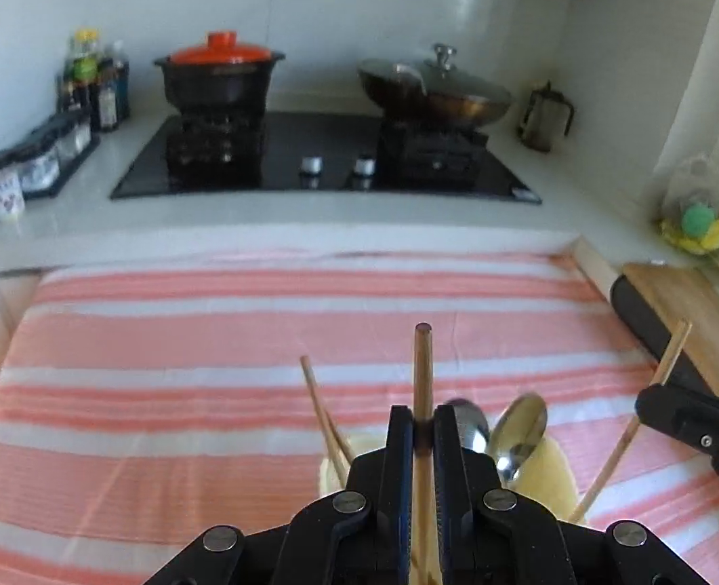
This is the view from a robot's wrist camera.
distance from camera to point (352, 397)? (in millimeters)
413 millimeters
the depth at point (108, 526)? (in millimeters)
268 millimeters
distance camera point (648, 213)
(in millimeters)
750 millimeters
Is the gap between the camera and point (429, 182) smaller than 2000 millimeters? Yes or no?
yes
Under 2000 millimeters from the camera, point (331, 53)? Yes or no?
yes
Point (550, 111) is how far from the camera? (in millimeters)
945 millimeters
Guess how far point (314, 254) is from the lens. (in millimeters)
582 millimeters
